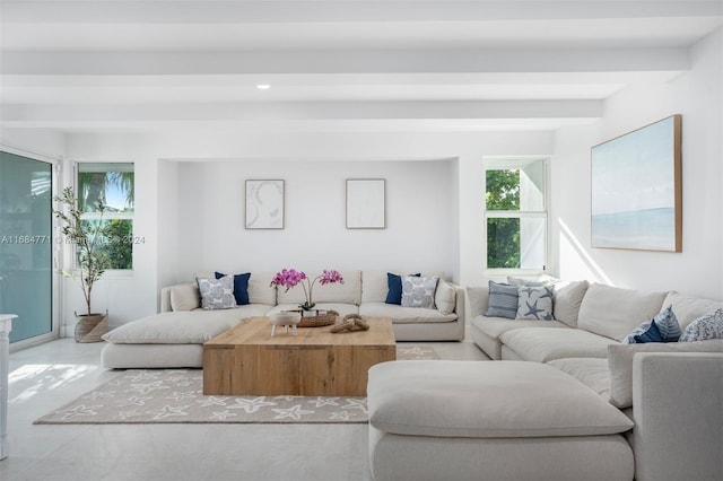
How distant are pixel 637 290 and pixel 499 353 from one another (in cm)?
124

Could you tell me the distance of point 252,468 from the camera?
95.1 inches

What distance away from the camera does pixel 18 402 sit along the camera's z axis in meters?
3.43

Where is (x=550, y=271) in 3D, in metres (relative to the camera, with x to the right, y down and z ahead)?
(2.30, 0.38, 5.74)

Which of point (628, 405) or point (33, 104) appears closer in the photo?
point (628, 405)

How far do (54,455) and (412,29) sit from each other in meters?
3.24

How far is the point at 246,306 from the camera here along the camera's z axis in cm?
564

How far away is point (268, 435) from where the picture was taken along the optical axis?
283 centimetres

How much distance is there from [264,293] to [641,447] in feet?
14.9

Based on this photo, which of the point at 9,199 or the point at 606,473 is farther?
the point at 9,199

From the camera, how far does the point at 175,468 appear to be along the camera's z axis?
243 cm

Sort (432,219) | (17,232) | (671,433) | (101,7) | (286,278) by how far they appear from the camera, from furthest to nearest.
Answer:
(432,219) > (17,232) > (286,278) > (101,7) > (671,433)

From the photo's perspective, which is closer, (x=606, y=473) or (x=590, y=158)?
(x=606, y=473)

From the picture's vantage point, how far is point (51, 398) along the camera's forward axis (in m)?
3.52

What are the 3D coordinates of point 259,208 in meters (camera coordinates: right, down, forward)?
(-1.35, -0.43, 6.25)

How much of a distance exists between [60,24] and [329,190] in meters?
3.76

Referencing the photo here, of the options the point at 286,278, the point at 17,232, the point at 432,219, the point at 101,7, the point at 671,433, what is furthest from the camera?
the point at 432,219

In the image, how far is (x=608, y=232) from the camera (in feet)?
14.2

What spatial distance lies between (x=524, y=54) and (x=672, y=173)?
1386 millimetres

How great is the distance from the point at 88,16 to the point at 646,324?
3741mm

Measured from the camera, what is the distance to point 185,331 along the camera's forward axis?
4270mm

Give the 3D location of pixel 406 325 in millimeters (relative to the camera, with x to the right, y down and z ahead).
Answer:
(499, 953, 5277)

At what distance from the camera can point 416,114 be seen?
458cm
